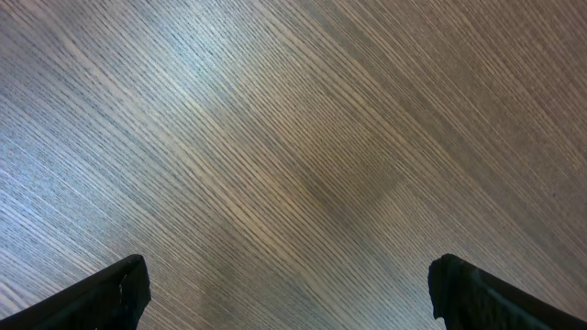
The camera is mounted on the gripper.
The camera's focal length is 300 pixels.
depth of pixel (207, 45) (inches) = 6.9
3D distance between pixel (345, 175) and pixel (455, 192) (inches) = 3.1
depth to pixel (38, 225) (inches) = 6.9
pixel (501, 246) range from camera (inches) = 8.3
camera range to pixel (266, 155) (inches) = 7.3
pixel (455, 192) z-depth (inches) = 8.0
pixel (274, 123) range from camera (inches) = 7.3
